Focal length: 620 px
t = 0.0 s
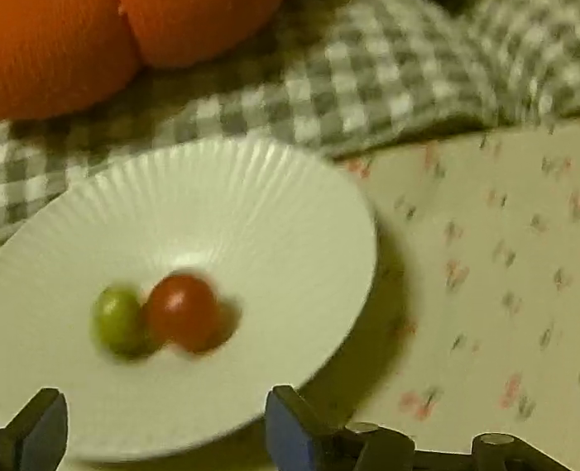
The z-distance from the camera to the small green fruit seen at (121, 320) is 289 millimetres.
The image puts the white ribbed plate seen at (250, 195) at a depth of 342 millimetres.
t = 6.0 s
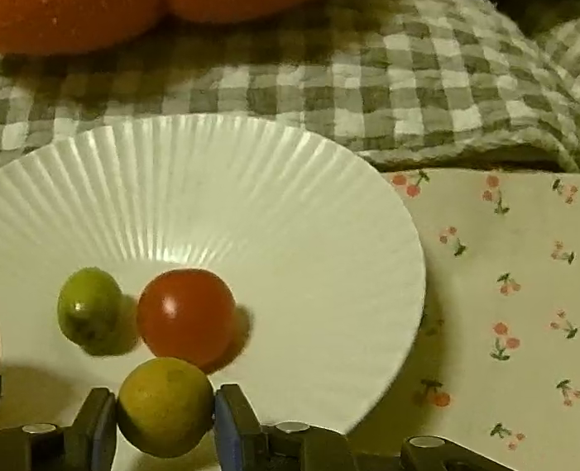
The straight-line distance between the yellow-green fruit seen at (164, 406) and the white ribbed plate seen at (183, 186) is 175 millimetres.
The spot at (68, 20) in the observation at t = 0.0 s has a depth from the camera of 346 millimetres.
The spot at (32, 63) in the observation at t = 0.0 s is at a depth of 349 millimetres.
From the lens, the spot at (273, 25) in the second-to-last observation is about 444 millimetres away.
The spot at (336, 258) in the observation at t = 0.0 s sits 285 millimetres from the camera.
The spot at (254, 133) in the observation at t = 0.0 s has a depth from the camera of 382 millimetres.
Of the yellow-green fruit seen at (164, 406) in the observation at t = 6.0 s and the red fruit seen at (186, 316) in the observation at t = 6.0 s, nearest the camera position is the yellow-green fruit.
